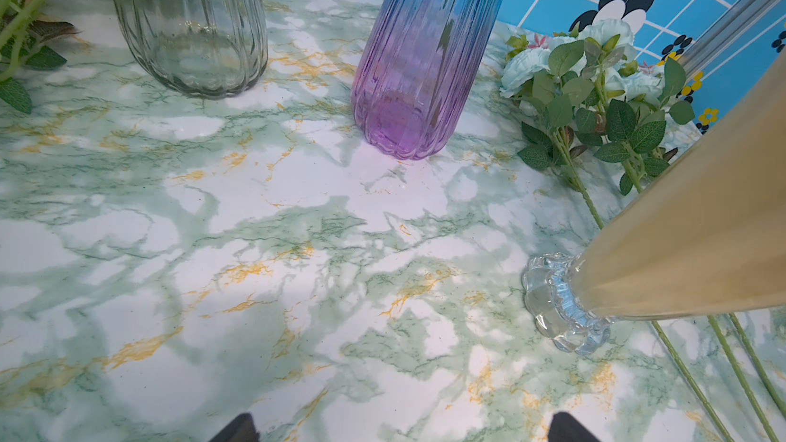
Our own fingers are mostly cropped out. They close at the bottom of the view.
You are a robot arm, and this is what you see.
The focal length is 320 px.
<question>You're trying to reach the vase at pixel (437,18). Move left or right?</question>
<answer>right</answer>
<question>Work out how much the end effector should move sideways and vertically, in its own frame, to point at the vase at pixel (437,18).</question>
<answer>right 0.030 m, up 0.125 m</answer>
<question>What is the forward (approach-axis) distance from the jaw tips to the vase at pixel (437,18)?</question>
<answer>0.223 m</answer>
